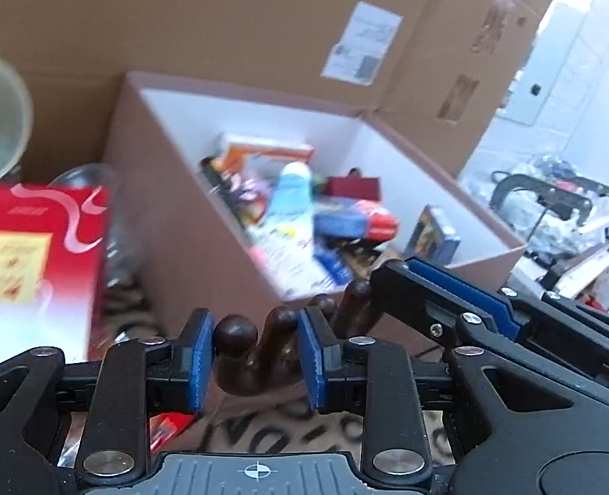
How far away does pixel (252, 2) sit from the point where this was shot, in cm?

40.0 centimeters

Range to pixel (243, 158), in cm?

49.2 centimeters

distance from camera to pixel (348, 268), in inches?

17.1 inches

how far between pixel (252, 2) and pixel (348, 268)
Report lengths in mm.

252 millimeters

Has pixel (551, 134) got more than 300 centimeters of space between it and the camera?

Nope

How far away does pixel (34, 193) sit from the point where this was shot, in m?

0.286 meters

